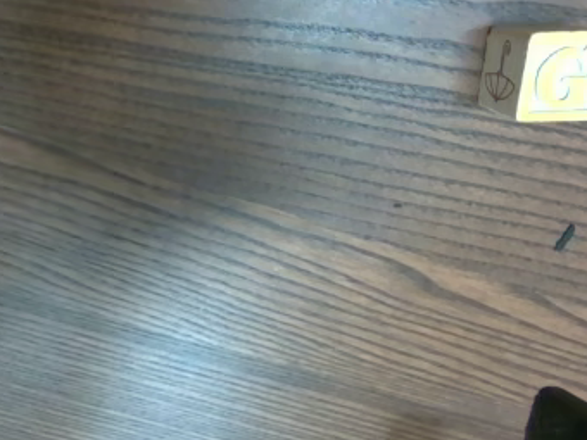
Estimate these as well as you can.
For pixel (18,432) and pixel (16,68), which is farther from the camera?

Pixel (18,432) lies farther out.

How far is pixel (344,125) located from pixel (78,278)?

About 13.2 cm apart.

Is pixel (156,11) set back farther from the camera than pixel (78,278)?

nope

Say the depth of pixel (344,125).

22.9 cm from the camera.

